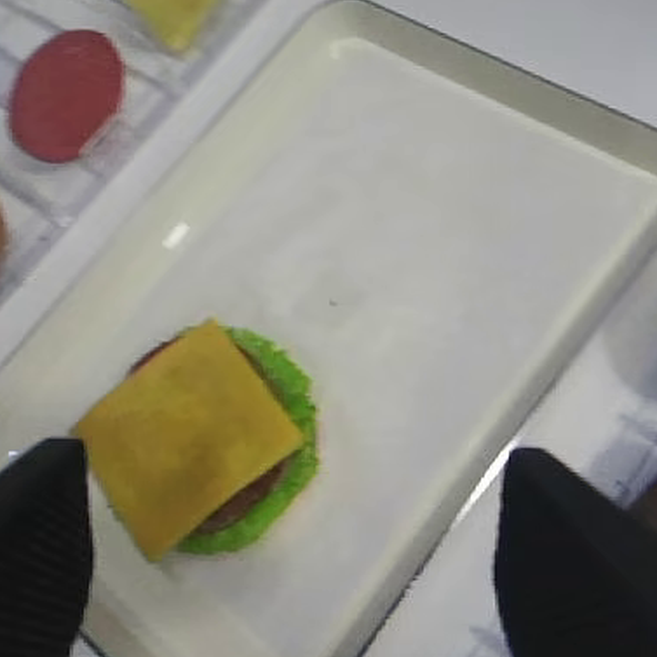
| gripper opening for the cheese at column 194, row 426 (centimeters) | 9.2 |
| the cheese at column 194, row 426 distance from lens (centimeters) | 40.6 |
